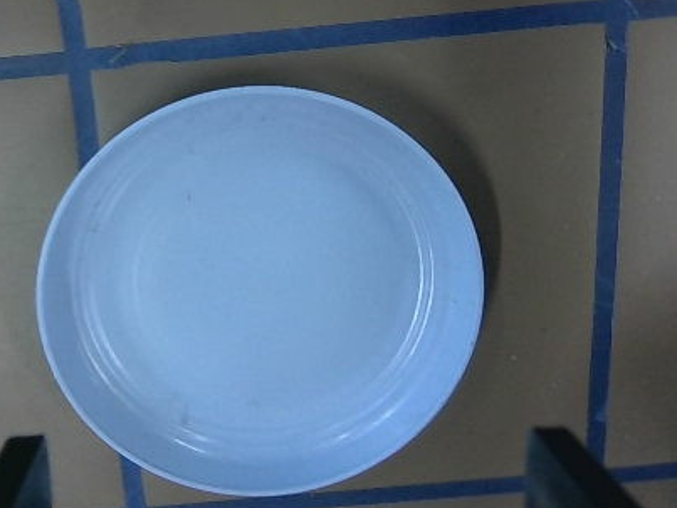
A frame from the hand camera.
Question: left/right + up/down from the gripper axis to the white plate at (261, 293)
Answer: Right 5 mm / down 26 mm.

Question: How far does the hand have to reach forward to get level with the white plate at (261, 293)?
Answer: Approx. 211 mm.

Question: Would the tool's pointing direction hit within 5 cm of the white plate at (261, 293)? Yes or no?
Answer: Yes.

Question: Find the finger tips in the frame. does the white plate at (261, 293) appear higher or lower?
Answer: Higher.

